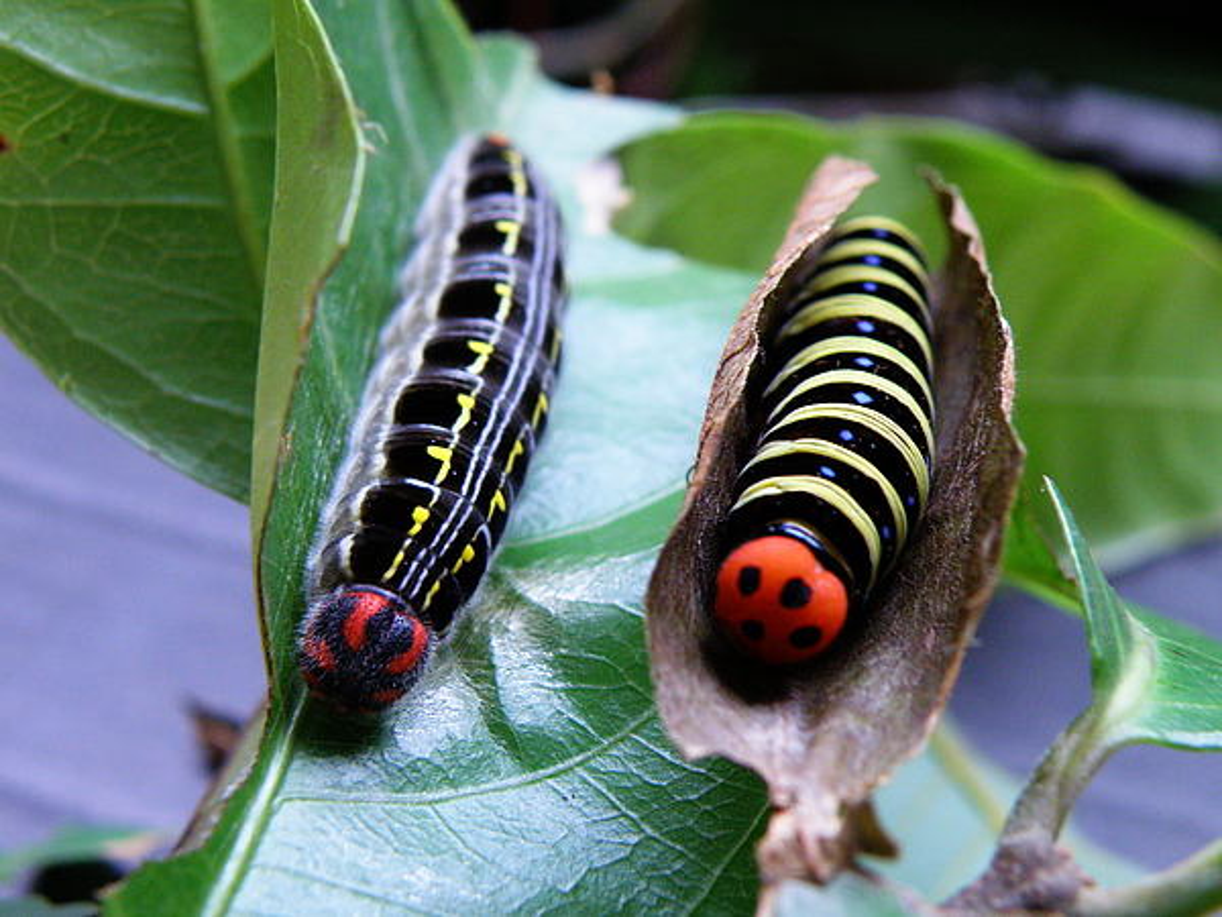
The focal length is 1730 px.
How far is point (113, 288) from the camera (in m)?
0.148
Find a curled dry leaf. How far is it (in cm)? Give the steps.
Position in the image: (903, 616)
Endpoints: (768, 885), (933, 182)
Span in the image = sqrt((933 - 768)^2 + (885 - 182)^2) = 722 px
True span ≈ 5.0 cm
Depth = focal length * true span / span in the image = 1730 * 5.0 / 722 = 12.0 cm
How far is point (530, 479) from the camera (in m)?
0.150
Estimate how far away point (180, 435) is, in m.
0.148
